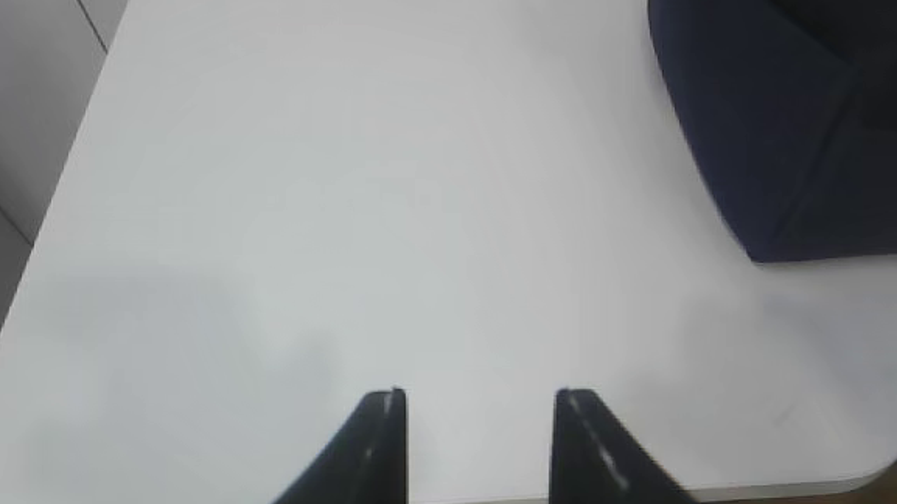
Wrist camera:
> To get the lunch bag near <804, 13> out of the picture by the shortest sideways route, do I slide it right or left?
Right
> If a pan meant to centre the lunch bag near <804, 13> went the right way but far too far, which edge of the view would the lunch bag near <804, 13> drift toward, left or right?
Left
